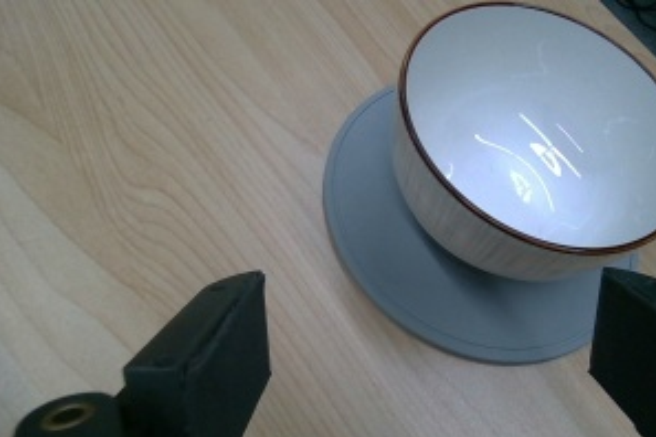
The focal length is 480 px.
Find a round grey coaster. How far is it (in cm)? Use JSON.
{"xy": [498, 321], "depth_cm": 20.9}
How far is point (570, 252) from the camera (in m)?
0.152
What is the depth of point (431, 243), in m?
0.217
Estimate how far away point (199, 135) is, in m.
0.219
